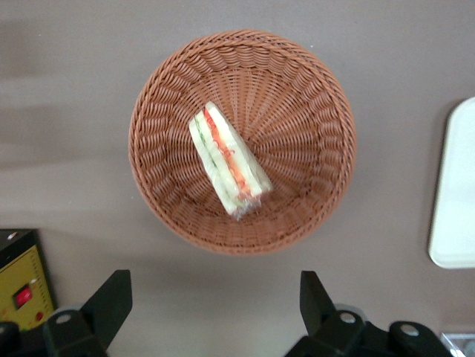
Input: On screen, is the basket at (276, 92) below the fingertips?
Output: No.
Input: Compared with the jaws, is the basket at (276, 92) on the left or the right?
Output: Right.
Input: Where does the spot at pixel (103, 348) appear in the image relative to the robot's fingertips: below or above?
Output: Below.
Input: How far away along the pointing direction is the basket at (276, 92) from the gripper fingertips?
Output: Roughly 24.7 cm.
